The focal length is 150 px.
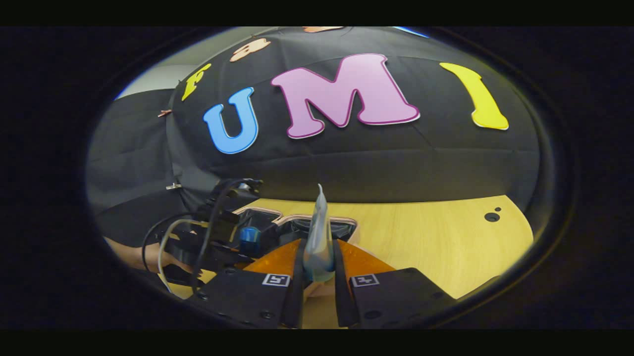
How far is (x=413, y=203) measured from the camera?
1.335 feet

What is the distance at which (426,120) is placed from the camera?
0.828ft

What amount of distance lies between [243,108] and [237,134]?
0.139m

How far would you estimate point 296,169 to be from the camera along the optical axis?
52.0 centimetres

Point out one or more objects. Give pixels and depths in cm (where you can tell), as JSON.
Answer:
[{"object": "light wooden table", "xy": [420, 238], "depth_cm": 27.8}, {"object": "thin pale translucent tube", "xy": [319, 232]}, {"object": "suitcase", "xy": [297, 225], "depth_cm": 40.8}, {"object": "blue bottle", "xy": [250, 239]}]

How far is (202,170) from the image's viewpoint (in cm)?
63.6

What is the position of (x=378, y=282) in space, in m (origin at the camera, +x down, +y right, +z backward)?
(0.058, 0.034, -0.061)

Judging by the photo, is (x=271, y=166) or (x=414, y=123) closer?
(x=414, y=123)

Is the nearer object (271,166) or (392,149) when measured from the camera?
(392,149)

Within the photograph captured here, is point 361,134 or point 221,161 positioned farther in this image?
point 221,161

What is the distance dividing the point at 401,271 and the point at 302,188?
1.703 feet

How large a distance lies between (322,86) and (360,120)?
151 mm

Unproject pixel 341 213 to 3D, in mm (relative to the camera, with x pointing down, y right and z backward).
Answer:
(88, 78, -478)

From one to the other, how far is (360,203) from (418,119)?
0.373 m

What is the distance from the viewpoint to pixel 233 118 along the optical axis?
1.553 ft

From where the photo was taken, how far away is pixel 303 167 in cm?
50.6

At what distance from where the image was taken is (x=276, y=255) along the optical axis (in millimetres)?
105

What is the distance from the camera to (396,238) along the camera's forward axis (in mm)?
308
